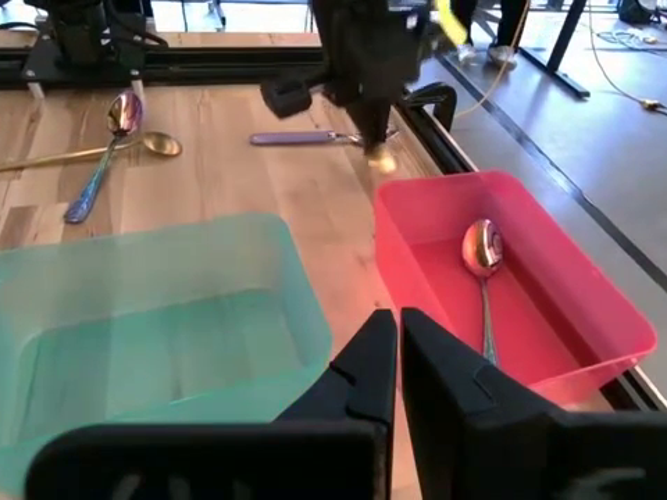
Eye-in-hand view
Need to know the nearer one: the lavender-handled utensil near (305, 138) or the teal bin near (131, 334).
The teal bin
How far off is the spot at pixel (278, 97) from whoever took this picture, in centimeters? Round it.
39 centimeters
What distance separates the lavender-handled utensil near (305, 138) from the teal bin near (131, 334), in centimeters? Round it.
29 centimeters
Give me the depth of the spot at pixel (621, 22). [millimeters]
4025 millimeters
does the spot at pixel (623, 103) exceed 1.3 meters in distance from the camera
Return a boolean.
True
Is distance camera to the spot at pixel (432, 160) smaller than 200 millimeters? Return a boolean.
False
